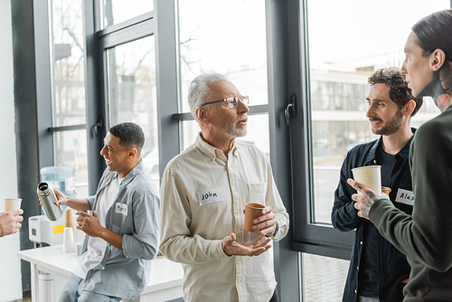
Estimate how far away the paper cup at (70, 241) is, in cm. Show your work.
Endpoints: (69, 227), (69, 252)
True size ≈ 20.1 cm
Apparent size = 252 - 227 = 25 px
Focal length ≈ 410 px
Depth = focal length · true size / apparent size = 410 · 20.1 / 25 = 329.6 cm
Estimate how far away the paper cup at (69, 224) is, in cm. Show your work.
Endpoints: (72, 210), (74, 239)
True size ≈ 25.9 cm
Apparent size = √((74 - 72)² + (239 - 210)²) = 29 px
Depth = focal length · true size / apparent size = 410 · 25.9 / 29 = 366.2 cm
